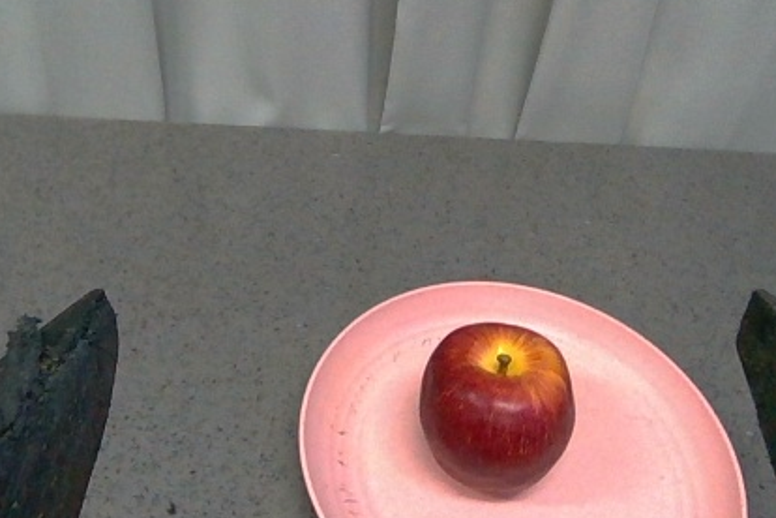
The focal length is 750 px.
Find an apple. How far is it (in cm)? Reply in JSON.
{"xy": [495, 391], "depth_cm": 35.2}
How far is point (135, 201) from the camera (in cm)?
59.2
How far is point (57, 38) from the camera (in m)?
0.657
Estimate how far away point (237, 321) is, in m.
0.487
